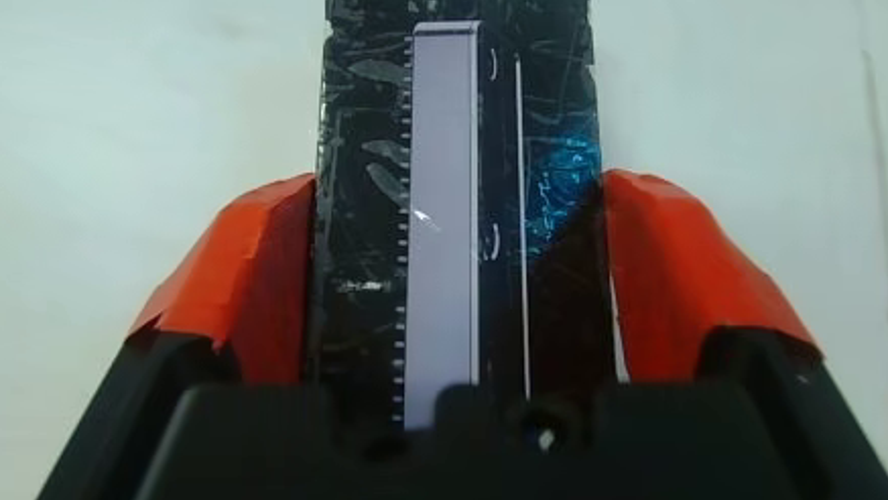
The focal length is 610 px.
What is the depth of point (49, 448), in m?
0.117
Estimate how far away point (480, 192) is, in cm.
11.6
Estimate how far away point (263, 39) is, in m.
0.149
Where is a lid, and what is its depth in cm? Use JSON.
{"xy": [452, 64], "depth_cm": 12.3}
